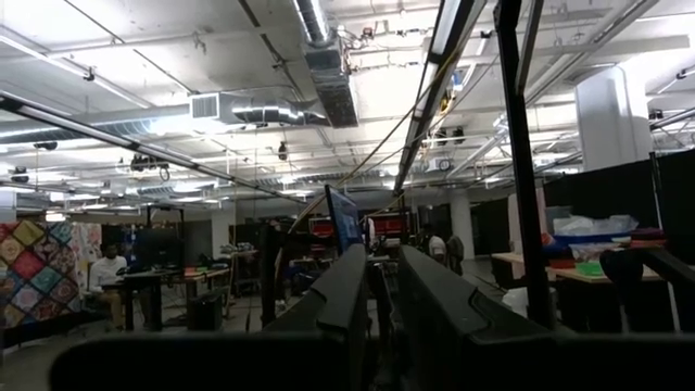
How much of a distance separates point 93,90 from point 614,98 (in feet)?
17.672

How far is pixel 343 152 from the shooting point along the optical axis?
5704mm

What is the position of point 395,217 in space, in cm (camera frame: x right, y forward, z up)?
(69.4, 542.0, -29.2)

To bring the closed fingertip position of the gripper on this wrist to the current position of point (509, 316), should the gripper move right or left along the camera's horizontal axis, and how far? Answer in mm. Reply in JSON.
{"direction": "right", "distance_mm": 19}

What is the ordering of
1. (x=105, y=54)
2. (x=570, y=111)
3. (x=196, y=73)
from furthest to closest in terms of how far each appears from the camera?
(x=570, y=111) > (x=196, y=73) > (x=105, y=54)

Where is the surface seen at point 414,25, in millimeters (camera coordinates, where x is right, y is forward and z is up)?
(533, 2933, 1451)

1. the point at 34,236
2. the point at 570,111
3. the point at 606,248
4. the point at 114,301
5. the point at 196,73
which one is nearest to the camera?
the point at 606,248

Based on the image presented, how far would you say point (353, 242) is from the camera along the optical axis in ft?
4.821

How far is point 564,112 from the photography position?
4707 mm

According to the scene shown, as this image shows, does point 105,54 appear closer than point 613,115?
Yes

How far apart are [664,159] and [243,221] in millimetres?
5029

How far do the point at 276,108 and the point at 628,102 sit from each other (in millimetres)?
3561

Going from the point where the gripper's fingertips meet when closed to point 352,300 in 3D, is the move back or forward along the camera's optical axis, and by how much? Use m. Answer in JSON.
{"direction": "back", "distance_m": 0.040}

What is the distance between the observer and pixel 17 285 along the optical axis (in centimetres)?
472.1

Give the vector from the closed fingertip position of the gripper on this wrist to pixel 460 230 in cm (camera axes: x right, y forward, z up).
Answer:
(169.9, 534.0, -47.7)

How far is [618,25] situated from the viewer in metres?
2.828

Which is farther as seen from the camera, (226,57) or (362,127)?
(362,127)

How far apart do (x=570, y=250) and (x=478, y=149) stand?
3.340m

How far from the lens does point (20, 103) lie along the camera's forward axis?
8.310ft

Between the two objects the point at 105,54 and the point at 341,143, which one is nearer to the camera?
the point at 105,54

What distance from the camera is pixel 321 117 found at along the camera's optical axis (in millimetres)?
3905

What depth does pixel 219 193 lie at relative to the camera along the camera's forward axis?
18.421 feet

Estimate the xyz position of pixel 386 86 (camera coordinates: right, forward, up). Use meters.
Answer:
(0.382, 3.795, 1.213)

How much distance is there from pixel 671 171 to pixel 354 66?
268.9cm

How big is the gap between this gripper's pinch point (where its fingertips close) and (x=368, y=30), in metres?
3.163

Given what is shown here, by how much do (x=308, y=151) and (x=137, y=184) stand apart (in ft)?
8.971

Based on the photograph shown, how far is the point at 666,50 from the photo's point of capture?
338.0 cm
